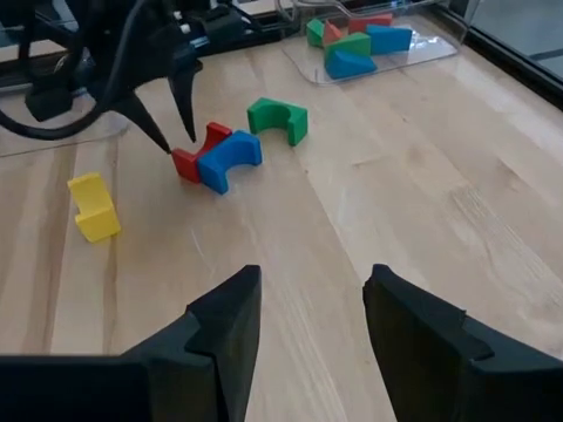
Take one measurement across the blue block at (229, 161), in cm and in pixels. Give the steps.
Actual span ~ 6.9 cm
Edge pixels: (203, 183), (257, 138)
Span in the image = sqrt((257 - 203)**2 + (183 - 138)**2) = 70 px
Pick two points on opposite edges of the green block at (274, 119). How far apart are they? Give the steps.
Actual span ~ 6.7 cm
Edge pixels: (247, 110), (306, 130)
Span in the image = sqrt((306 - 247)**2 + (130 - 110)**2) = 62 px
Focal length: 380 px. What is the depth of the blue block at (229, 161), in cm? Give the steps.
Depth = focal length * actual span / span in the image = 380 * 6.9 / 70 = 37.5 cm
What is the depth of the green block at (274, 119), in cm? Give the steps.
Depth = focal length * actual span / span in the image = 380 * 6.7 / 62 = 41.1 cm
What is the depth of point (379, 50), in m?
0.52
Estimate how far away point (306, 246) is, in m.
0.32
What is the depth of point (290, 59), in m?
0.55
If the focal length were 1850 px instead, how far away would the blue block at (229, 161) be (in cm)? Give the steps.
Depth = focal length * actual span / span in the image = 1850 * 6.9 / 70 = 182.4 cm
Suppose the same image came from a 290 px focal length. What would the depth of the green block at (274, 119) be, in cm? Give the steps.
Depth = focal length * actual span / span in the image = 290 * 6.7 / 62 = 31.3 cm
